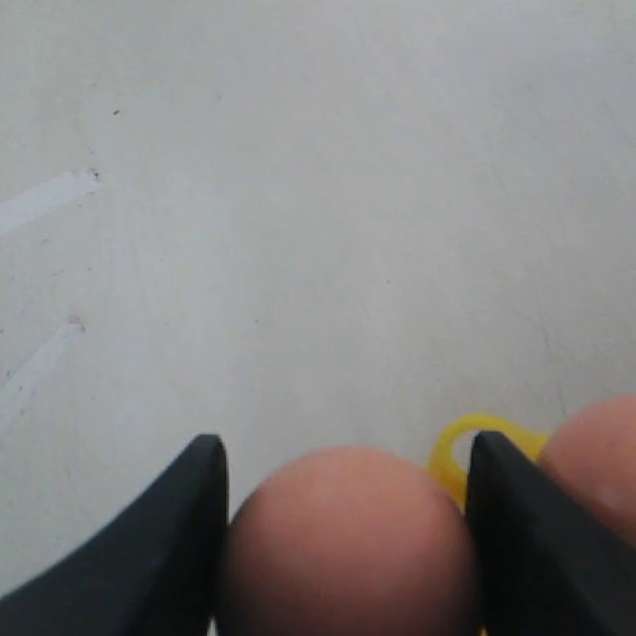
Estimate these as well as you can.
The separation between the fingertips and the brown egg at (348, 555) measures 29 millimetres.
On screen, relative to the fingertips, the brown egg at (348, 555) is lower.
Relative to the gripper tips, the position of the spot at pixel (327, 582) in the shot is lower.
